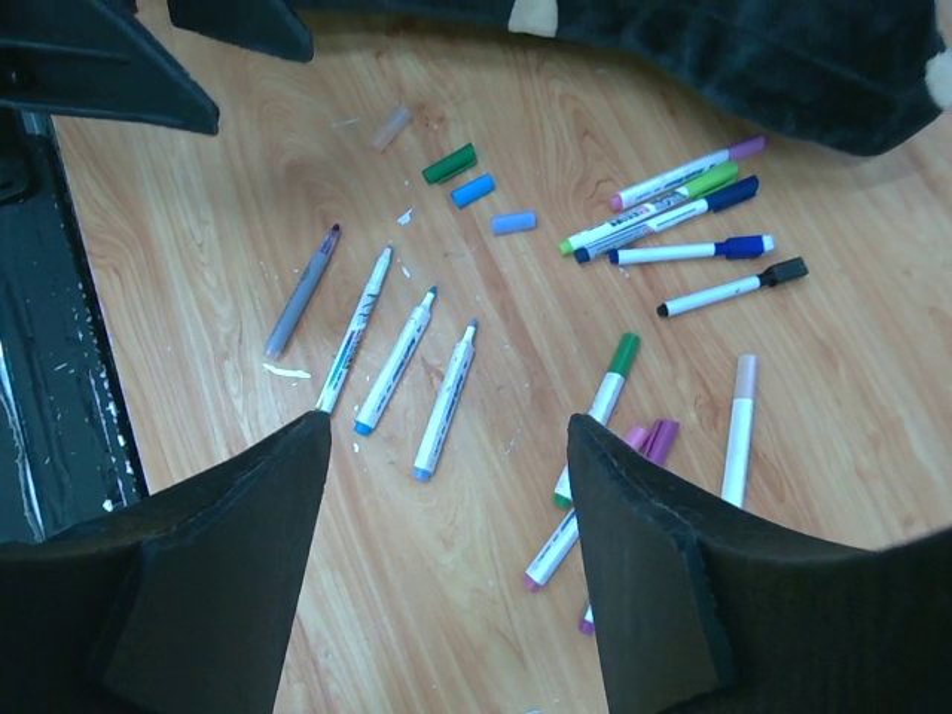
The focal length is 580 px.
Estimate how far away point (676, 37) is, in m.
0.366
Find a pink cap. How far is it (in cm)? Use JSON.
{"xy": [754, 145], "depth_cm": 41.5}
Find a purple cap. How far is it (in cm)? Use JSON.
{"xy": [662, 435], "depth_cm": 36.6}
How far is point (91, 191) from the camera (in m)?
0.432
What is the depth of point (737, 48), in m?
0.347
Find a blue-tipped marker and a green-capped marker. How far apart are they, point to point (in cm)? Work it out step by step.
Blue-tipped marker: pixel (411, 333), depth ≈ 38.8 cm
Green-capped marker: pixel (626, 350), depth ≈ 38.1 cm
Offset in the image plane ≈ 14.3 cm
Depth offset = 38.8 - 38.1 = 0.7 cm
Total distance = sqrt(offset in the image plane^2 + depth offset^2) = sqrt(14.3^2 + 0.7^2) = 14.3 cm
